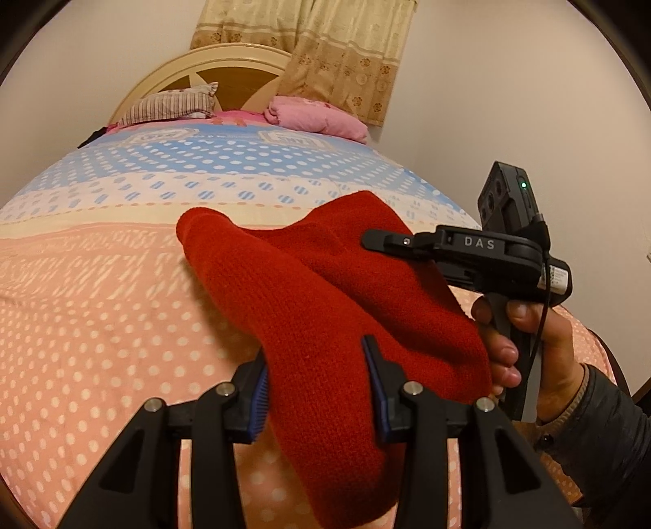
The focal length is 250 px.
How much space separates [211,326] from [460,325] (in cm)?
20.1

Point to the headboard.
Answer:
(220, 61)

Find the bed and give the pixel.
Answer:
(102, 318)

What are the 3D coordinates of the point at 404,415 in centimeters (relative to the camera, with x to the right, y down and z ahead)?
(2.8, 4.4, 6.8)

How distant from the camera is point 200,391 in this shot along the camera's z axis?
160mm

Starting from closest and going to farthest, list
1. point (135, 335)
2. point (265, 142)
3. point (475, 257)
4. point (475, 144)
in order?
point (475, 257) < point (135, 335) < point (265, 142) < point (475, 144)

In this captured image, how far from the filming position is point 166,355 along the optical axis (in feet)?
0.57

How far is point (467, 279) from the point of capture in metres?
0.20

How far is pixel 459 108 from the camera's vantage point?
4.340 feet

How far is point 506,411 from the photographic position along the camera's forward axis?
136mm

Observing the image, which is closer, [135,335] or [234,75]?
[135,335]

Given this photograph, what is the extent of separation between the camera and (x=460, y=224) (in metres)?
0.61

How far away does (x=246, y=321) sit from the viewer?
4.76 inches

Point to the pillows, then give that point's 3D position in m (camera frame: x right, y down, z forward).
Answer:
(317, 118), at (0.000, -0.847, 1.129)

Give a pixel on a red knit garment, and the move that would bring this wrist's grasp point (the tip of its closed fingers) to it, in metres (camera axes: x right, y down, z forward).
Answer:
[326,318], offset (0.004, -0.017, -0.021)

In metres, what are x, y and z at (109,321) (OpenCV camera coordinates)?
(-0.203, 0.042, 0.177)

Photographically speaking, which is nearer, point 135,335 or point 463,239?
point 463,239

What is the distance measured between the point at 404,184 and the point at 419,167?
4.837ft

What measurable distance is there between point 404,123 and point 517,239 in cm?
212.3

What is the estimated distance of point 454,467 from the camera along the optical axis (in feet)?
0.46

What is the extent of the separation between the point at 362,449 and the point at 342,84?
192.4 cm
